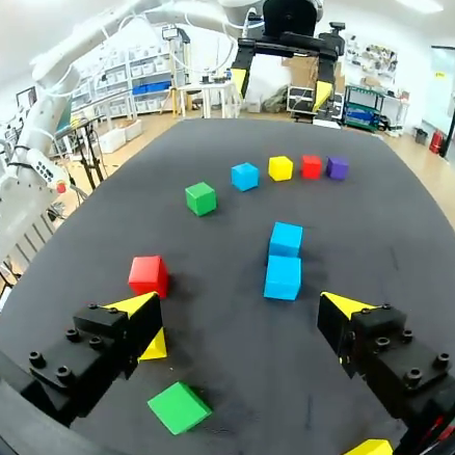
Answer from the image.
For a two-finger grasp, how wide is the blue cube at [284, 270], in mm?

30

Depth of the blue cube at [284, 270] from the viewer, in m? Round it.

0.19

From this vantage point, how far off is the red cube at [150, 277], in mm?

175

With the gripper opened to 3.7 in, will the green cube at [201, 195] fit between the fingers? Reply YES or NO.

YES

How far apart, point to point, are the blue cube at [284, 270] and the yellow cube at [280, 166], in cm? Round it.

21

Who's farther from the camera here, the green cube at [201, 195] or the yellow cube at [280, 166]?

yellow cube

